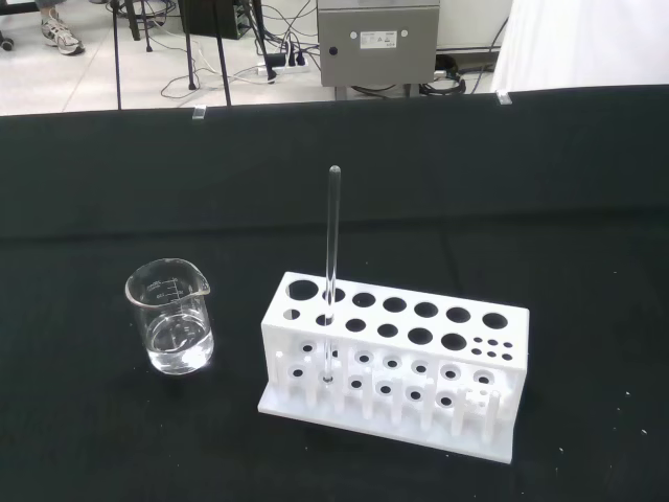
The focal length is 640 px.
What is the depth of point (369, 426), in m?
0.576
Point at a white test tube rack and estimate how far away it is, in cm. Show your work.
Position in the image: (402, 361)
Endpoints: (263, 341), (523, 387)
Apparent span = √((523 - 263)² + (387 - 341)²) = 264 px
Real span ≈ 22.7 cm
Depth = focal length · real span / apparent span = 640 · 22.7 / 264 = 55.0 cm
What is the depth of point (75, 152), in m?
0.964
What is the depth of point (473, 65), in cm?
287.6
